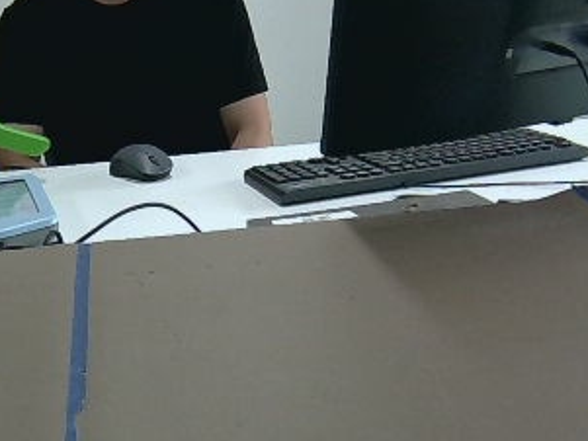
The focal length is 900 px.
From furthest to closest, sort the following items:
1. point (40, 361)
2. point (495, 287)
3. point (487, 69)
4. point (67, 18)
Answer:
1. point (67, 18)
2. point (487, 69)
3. point (495, 287)
4. point (40, 361)

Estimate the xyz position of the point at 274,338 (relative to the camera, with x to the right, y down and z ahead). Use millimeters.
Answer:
(-11, 69, 529)

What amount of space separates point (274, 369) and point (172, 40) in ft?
3.896

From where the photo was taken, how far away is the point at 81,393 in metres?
0.467

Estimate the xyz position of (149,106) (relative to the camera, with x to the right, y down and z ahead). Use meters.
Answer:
(-0.255, -0.201, 1.601)

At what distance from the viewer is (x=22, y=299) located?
1.936 feet

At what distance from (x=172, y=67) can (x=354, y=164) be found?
0.509 meters

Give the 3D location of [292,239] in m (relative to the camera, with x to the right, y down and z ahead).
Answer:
(-0.002, 0.014, 0.695)

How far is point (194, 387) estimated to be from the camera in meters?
0.472

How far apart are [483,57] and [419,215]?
0.171m

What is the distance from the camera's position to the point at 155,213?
3.655 ft

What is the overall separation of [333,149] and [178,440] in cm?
41.5

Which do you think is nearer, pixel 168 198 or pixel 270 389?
pixel 270 389

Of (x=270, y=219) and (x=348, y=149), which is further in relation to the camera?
(x=270, y=219)

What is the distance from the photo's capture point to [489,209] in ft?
2.458

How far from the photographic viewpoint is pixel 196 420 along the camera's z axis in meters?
0.438

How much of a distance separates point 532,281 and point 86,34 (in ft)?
3.787

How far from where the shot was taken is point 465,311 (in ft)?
1.847

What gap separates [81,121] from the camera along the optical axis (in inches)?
62.55

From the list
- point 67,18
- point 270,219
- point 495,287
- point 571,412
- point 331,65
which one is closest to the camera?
point 571,412

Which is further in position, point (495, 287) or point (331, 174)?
point (331, 174)

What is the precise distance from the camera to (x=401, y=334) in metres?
0.533

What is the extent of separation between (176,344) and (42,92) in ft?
3.803
